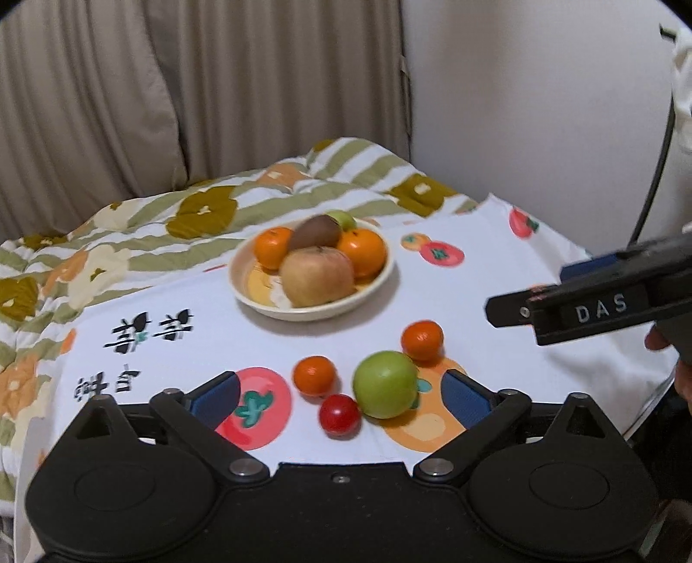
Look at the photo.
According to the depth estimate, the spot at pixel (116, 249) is 0.84 m from the camera.
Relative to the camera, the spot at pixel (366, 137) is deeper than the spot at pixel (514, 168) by 0.53 m.
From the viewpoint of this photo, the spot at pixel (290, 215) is 0.87 m away.
